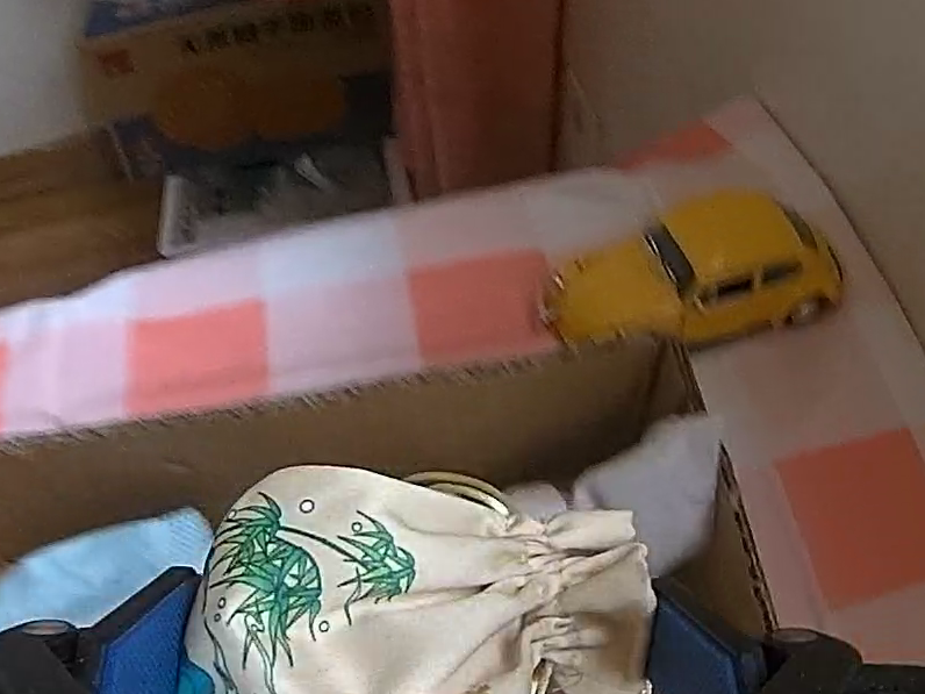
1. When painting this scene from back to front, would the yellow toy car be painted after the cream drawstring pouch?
no
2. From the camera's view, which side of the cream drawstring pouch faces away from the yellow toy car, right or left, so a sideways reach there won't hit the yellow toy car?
left
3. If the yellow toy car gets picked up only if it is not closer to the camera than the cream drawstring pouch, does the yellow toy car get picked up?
yes
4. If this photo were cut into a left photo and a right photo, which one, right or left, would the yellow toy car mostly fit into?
right
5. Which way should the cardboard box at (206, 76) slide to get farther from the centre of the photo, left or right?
left
